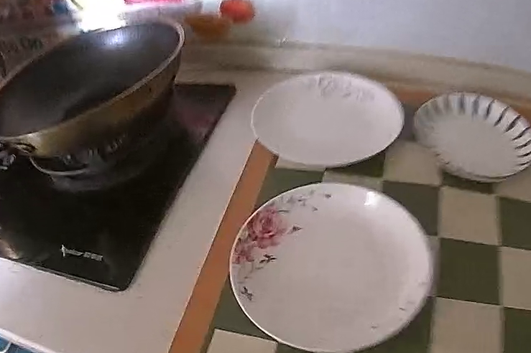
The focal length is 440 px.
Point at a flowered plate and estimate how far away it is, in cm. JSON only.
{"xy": [330, 264], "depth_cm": 46.8}
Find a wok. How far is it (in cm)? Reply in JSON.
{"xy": [81, 91], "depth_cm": 62.7}
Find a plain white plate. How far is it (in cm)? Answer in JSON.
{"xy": [327, 118], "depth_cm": 62.0}
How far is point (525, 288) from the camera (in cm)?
41.6
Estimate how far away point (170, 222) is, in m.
0.536
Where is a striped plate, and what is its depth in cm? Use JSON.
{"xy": [474, 136], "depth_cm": 56.6}
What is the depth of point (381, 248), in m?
0.465
